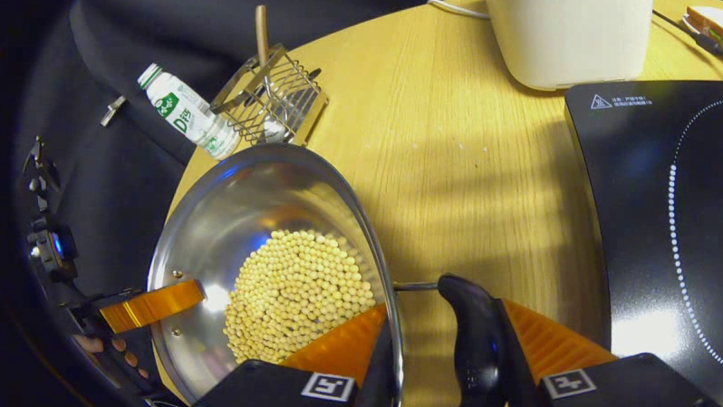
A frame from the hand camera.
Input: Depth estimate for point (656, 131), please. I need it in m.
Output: 0.096
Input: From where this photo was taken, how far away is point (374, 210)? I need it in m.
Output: 0.237
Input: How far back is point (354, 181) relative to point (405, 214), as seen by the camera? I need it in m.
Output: 0.041
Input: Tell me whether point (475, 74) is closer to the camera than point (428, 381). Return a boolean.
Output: False
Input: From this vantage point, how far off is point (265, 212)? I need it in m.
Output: 0.254
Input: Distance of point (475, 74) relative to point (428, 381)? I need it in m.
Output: 0.309
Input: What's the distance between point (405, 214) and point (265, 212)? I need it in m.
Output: 0.125
